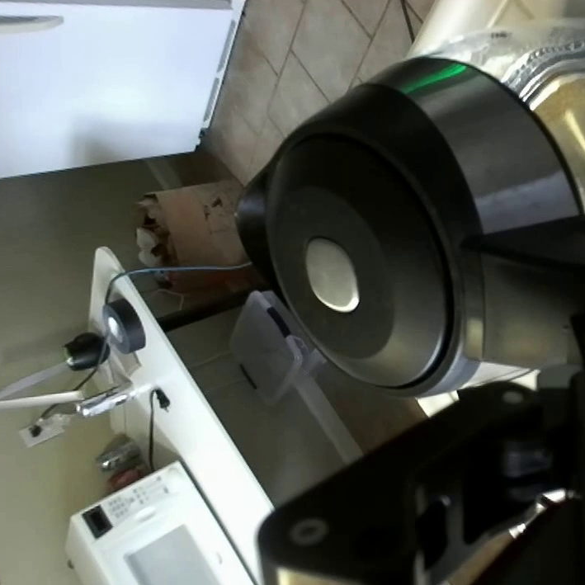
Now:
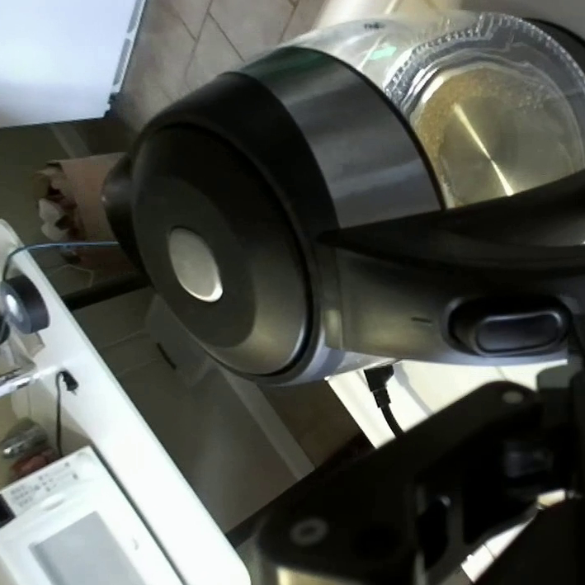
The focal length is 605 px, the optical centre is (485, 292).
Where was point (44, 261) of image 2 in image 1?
[141, 286]
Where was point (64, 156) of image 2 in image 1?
[159, 188]
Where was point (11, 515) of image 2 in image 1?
[108, 525]
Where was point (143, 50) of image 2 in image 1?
[231, 88]
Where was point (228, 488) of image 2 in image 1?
hidden
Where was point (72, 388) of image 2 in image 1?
[164, 405]
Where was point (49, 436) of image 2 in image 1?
[142, 451]
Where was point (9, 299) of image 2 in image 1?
[111, 321]
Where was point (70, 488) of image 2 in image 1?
[161, 501]
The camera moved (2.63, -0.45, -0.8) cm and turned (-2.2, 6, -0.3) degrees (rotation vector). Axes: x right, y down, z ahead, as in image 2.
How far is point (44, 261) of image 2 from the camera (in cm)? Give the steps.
Same point in image 1: (141, 286)
Lens distortion: small
Corrected for the turn = (141, 286) rotated by (2.2, -6, 0.3) degrees = (51, 259)
Shift in x = 51 - 44 = 7 px, too small to triangulate
Estimated depth: about 215.0 cm
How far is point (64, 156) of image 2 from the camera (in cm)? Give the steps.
Same point in image 1: (159, 188)
Lens distortion: small
Corrected for the turn = (159, 188) rotated by (2.2, -6, 0.3) degrees = (70, 154)
Shift in x = 70 - 64 = 6 px, too small to triangulate
Estimated depth: about 258.0 cm
